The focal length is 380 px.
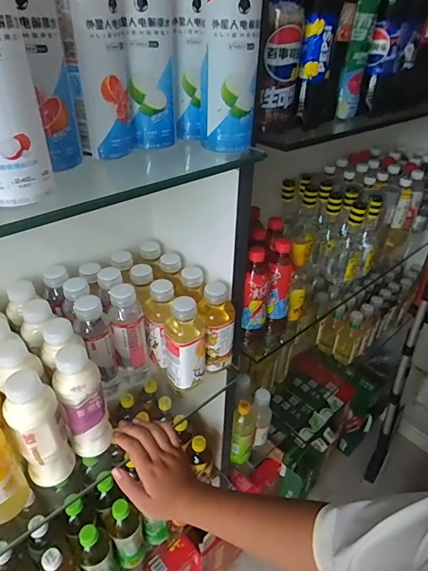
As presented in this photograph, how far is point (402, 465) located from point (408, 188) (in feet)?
4.520

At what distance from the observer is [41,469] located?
0.526 m

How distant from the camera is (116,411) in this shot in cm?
100.4

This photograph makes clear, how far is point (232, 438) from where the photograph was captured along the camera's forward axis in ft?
3.217

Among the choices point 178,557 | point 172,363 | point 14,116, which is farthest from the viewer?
point 178,557

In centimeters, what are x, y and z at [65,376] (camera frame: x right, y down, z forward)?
(-19.6, 12.0, 50.4)

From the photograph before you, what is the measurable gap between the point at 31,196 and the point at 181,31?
0.912ft

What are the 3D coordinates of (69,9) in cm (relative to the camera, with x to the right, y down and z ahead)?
(-13.9, -26.4, 36.6)

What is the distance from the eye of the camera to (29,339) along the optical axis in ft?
1.925

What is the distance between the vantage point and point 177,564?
3.468ft

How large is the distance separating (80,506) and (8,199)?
66.8 cm

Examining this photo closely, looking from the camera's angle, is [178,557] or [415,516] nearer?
[415,516]

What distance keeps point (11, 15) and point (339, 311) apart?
1.229 meters

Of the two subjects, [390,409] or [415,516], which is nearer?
[415,516]

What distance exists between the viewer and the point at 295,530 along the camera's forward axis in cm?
53.4

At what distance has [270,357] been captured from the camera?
122.8cm

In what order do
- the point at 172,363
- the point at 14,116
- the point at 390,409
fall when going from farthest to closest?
the point at 390,409, the point at 172,363, the point at 14,116

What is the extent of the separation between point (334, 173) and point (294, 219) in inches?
7.30

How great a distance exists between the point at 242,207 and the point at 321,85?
0.689ft

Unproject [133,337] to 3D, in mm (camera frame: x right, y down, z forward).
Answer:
(-137, 88, 646)

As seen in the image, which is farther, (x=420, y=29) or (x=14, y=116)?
(x=420, y=29)

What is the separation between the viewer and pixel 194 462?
0.866 meters

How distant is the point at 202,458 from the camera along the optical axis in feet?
2.827
